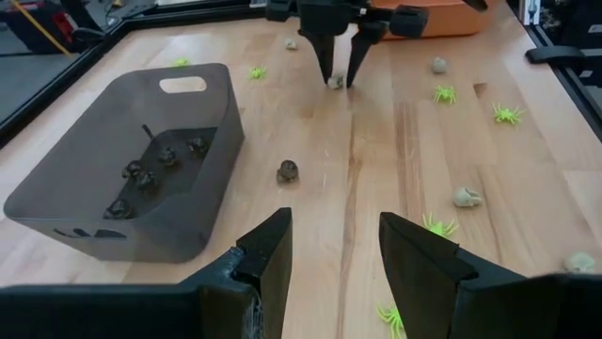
How big is the gap between the gripper tips and the dark grey plastic tray seen at <141, 119>? Reply in plain English.
Distance is 13.3 inches.
